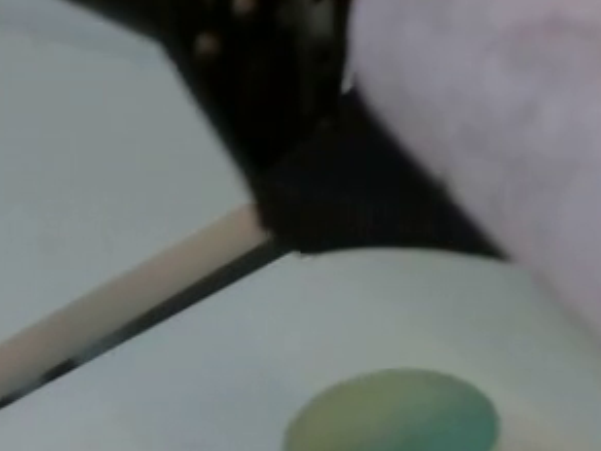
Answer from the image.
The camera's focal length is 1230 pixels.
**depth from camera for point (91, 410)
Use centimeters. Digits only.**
62.6

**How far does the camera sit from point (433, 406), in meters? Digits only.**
0.472

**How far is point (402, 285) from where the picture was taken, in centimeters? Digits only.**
67.9

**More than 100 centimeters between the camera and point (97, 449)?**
Nope.

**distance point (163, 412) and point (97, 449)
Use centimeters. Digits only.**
3.9

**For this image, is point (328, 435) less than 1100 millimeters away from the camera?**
Yep.

